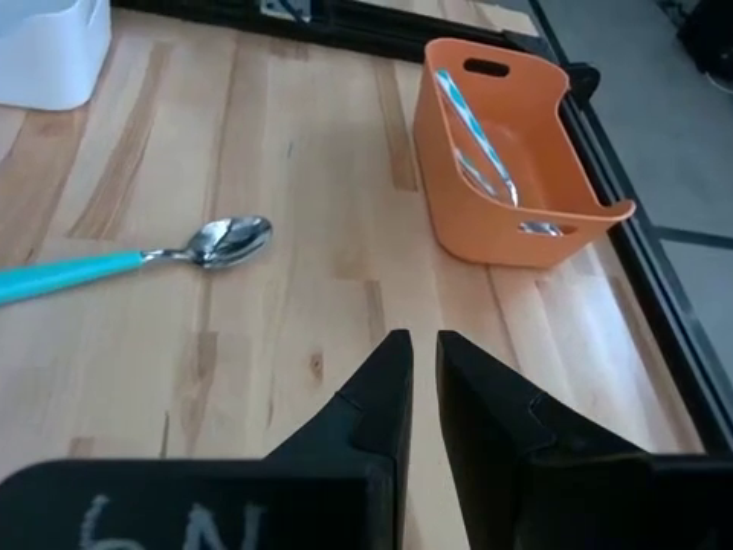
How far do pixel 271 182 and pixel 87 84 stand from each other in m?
0.159

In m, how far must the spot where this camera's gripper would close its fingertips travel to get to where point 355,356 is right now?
0.216

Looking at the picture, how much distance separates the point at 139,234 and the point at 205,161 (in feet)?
0.278

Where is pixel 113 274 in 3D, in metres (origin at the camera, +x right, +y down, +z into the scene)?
(-0.158, -0.001, 0.316)

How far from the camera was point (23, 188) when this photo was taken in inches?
13.26

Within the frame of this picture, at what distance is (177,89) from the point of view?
429 mm

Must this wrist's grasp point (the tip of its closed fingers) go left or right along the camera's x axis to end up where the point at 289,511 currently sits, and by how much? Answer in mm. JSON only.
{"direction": "left", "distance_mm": 20}

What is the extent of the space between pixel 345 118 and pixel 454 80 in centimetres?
10.7

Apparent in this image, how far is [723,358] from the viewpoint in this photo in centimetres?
156.8

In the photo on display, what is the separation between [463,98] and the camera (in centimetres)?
47.2

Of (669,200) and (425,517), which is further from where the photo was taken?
(669,200)

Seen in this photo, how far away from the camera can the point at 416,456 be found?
29.3cm

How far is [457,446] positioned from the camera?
0.294ft

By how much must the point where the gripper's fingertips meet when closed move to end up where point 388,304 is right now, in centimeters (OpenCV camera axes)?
(0.1, 0.3, 24.1)

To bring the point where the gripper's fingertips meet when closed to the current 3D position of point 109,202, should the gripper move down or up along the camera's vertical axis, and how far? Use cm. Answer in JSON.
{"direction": "up", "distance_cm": 6.8}

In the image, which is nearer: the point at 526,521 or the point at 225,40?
the point at 526,521

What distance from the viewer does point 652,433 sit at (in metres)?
0.339

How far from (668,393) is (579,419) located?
36.2cm

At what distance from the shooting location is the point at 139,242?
33.4 centimetres

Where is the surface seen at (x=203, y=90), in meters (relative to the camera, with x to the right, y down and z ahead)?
(-0.142, -0.161, 0.436)

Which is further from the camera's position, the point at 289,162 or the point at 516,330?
the point at 289,162

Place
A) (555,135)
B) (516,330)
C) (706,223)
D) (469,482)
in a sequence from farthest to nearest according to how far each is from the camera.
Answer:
(706,223) > (555,135) > (516,330) > (469,482)

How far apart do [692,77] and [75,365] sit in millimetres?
3430

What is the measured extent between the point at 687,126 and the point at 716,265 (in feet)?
3.138

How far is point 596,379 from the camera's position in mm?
354

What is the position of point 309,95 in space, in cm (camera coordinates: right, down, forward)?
(-5.4, -16.9, 46.6)

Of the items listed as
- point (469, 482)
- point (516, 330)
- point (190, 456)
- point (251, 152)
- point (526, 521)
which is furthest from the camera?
point (251, 152)
